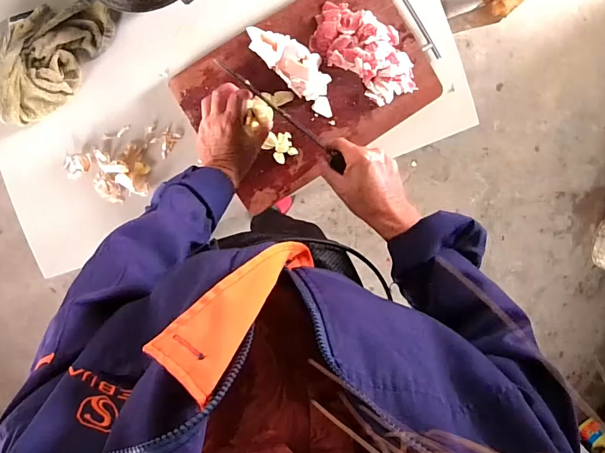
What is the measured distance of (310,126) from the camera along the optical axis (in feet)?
1.918

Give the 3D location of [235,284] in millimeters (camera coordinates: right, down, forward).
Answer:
(-38, 34, 240)

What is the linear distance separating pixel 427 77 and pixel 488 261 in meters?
1.081

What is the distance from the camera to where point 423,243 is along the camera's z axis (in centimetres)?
43.2

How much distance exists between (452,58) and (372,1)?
6.64 inches

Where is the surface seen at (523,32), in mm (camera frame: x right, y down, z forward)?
(846, -690, 1283)

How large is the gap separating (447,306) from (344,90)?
1.125 ft

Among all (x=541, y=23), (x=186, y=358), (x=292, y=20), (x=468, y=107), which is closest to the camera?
(x=186, y=358)

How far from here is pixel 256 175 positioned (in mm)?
604

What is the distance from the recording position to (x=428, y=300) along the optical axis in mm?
431

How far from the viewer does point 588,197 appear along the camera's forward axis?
4.976 ft

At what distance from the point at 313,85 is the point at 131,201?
32.6 centimetres

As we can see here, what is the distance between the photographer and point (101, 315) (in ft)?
0.985

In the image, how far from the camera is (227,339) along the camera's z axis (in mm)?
215

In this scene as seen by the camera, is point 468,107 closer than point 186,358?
No

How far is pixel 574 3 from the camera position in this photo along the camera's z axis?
1266 mm

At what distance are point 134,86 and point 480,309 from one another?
0.552 metres

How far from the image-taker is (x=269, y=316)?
12.40 inches

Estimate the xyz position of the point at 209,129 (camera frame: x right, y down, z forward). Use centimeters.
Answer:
(-12.1, -12.4, 52.0)

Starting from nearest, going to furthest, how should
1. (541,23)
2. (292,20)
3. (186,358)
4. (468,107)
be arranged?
(186,358), (292,20), (468,107), (541,23)

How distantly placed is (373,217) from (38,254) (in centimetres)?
55.5

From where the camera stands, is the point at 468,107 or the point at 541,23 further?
the point at 541,23
